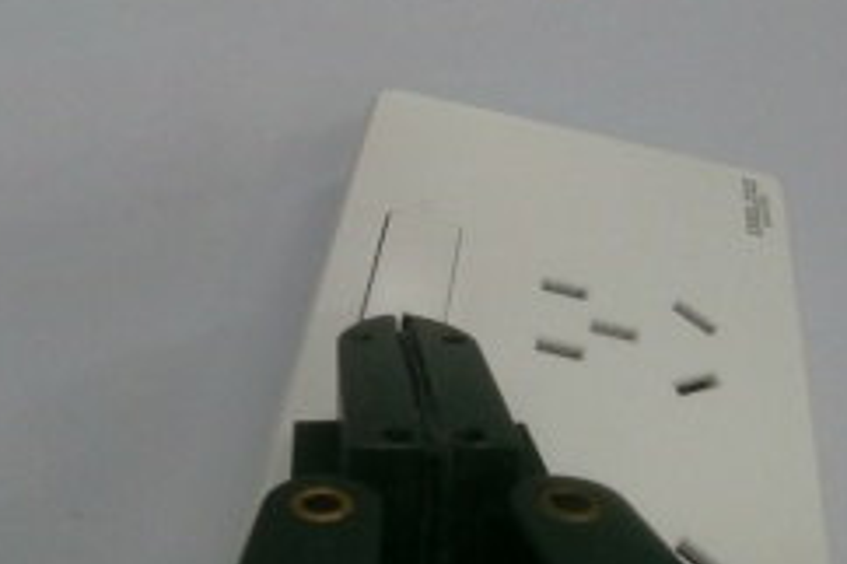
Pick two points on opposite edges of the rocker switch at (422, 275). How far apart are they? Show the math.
Actual span ≈ 1.3 cm
Edges: (377, 265), (452, 283)
Apparent span = sqrt((452 - 377)^2 + (283 - 265)^2) = 77 px
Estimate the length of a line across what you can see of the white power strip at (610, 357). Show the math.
Actual span ≈ 8.4 cm
Edges: (326, 273), (810, 417)
Apparent span = sqrt((810 - 326)^2 + (417 - 273)^2) = 505 px
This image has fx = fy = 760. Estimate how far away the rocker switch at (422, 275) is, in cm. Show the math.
Distance = focal length * actual span / apparent span = 760 * 1.3 / 77 = 12.8 cm
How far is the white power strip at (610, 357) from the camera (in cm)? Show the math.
Distance = focal length * actual span / apparent span = 760 * 8.4 / 505 = 12.6 cm
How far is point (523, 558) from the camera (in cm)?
6.8
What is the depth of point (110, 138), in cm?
17.9
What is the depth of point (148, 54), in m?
0.20
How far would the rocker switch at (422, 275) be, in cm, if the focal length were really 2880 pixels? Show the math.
Distance = focal length * actual span / apparent span = 2880 * 1.3 / 77 = 48.6 cm
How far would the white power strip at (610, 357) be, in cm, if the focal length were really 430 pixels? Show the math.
Distance = focal length * actual span / apparent span = 430 * 8.4 / 505 = 7.2 cm
